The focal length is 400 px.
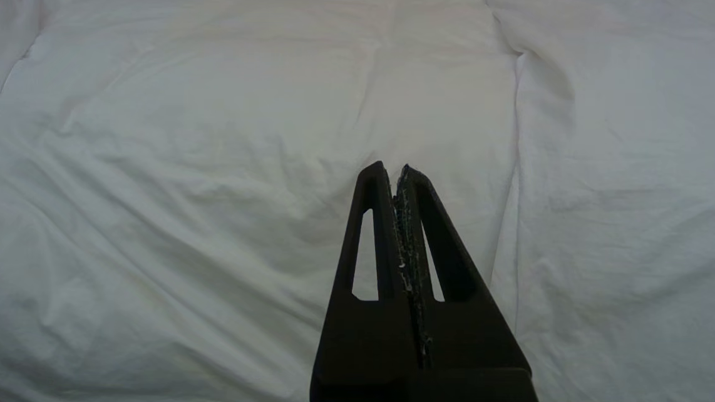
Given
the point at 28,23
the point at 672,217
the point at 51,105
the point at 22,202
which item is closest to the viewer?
the point at 672,217

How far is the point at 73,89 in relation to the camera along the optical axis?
1.553ft

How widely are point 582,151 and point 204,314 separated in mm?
421

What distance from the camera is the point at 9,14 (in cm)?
57.5

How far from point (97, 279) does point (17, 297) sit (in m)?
0.062

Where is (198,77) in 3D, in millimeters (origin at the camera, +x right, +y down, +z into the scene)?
(-191, -149, 486)

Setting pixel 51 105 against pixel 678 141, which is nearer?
pixel 678 141

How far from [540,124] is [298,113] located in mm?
254

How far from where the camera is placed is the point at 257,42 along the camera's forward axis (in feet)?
1.864

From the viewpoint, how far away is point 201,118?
1.482 ft

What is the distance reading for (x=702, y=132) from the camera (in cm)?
34.9

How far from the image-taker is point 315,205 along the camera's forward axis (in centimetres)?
41.9

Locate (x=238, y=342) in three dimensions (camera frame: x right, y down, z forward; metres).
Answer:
(-0.131, 0.157, 0.451)

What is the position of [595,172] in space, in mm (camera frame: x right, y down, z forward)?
(215, -26, 357)

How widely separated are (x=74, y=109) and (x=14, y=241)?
0.158 metres

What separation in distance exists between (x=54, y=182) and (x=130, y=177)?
0.075 m

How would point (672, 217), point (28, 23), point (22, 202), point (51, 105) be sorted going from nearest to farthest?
point (672, 217), point (22, 202), point (51, 105), point (28, 23)

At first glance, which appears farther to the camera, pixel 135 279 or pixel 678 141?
pixel 135 279

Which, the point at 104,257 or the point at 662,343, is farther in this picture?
the point at 104,257

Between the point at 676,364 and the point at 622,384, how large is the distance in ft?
0.155

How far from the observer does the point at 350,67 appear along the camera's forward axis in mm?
511

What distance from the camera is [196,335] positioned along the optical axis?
439mm

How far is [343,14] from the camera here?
0.712 metres
